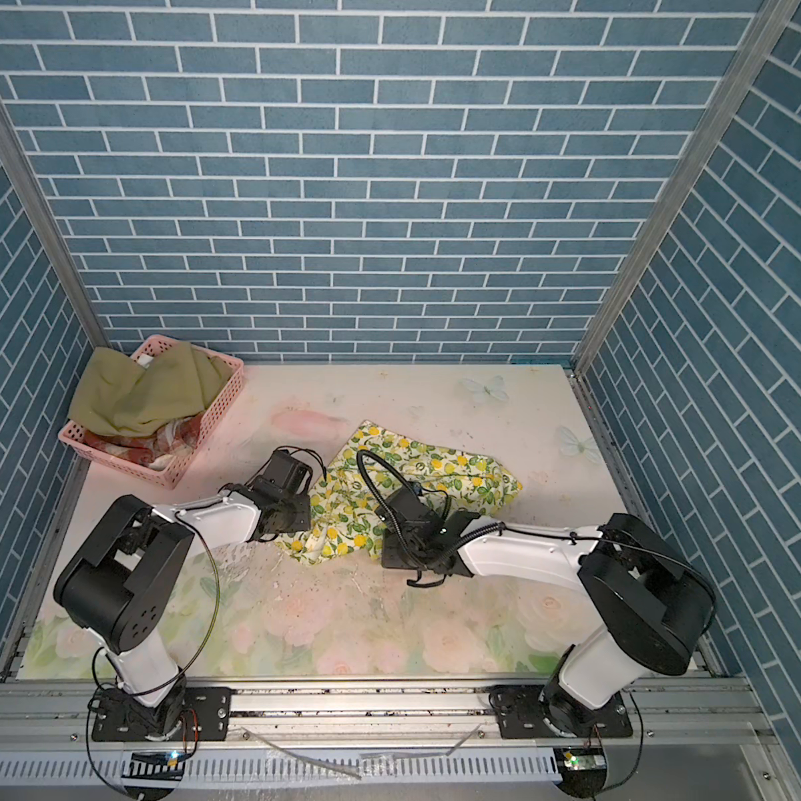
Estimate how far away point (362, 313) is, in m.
1.163
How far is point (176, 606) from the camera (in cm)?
86.3
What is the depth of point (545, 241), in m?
1.024
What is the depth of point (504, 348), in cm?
125.5
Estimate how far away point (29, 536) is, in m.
0.936
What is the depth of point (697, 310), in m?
0.887
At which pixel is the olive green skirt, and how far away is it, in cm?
(112, 394), 108.2 cm
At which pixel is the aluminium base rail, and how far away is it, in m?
(284, 744), 0.729 m
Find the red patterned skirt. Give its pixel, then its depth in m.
(175, 437), 0.930 m
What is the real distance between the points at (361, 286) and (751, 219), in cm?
67.6
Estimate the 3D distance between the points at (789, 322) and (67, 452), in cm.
129.3
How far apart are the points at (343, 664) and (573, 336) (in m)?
0.931
